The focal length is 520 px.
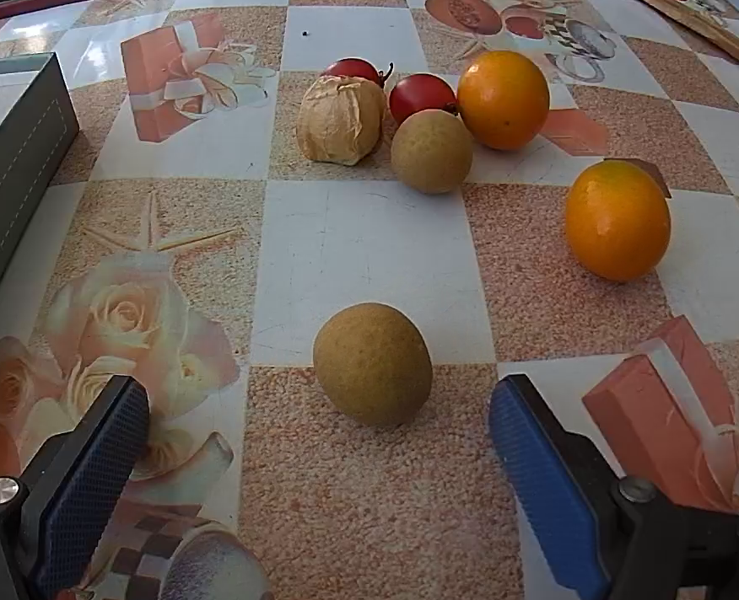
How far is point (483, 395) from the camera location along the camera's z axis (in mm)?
126

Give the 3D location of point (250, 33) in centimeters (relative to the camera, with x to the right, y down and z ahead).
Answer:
(-5.4, -12.4, 21.4)

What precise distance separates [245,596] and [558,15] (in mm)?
304

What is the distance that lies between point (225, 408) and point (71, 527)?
0.175ft

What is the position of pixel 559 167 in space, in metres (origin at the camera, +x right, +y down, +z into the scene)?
(0.070, -0.047, 0.176)

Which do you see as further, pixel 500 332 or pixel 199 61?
pixel 199 61

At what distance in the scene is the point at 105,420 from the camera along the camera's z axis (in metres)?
0.09

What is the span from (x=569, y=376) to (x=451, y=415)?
3.5 cm

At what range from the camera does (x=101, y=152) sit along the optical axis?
164 millimetres

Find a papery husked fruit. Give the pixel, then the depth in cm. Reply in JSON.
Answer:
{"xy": [340, 120], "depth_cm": 14.9}

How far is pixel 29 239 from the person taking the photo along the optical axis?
14.0 cm

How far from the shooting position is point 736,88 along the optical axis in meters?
0.23

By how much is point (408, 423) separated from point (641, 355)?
0.07m

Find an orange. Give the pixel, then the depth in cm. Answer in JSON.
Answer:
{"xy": [502, 99], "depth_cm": 15.6}

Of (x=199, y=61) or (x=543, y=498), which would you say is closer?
(x=543, y=498)

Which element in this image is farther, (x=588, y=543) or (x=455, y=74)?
(x=455, y=74)

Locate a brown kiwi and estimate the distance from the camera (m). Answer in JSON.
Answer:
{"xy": [372, 364], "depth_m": 0.106}

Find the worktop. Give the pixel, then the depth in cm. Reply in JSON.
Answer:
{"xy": [355, 222], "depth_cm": 15.4}

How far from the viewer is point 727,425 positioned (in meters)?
0.12

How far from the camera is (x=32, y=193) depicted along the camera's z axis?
0.469 feet

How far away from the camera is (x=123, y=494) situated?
0.10 meters
